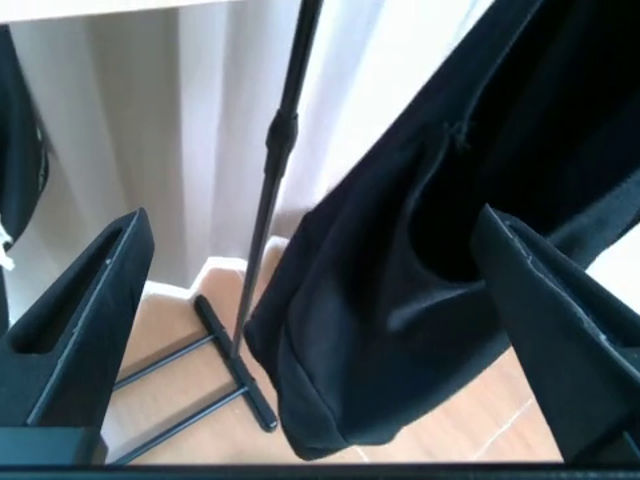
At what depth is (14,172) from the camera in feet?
1.245

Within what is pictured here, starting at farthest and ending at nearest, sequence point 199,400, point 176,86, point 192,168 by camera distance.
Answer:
point 199,400, point 192,168, point 176,86

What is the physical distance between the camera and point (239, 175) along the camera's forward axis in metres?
0.972

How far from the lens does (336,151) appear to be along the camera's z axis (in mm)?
1023

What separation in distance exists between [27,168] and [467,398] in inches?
47.60

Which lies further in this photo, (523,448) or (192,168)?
(523,448)

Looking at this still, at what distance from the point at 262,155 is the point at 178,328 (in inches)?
21.57

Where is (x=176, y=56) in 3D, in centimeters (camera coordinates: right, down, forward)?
(-21.3, -27.2, 62.2)

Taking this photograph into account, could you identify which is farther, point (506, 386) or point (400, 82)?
point (506, 386)

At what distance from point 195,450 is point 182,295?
41.4 cm

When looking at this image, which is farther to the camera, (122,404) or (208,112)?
(122,404)

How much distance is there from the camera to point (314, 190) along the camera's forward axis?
3.691 feet

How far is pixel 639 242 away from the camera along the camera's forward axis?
46.34 inches

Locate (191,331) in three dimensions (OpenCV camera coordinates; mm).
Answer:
(-355, 250, 1164)

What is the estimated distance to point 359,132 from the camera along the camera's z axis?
99.7 centimetres

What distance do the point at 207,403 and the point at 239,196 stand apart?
0.524m

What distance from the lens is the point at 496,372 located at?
1317 millimetres

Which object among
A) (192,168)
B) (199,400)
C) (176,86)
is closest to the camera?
(176,86)

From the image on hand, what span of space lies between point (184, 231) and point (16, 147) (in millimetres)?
616

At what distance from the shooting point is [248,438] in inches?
41.26

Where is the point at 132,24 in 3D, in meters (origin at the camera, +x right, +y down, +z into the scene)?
(-0.251, -0.289, 0.556)

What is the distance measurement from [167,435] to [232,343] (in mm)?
268

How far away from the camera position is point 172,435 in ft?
3.289
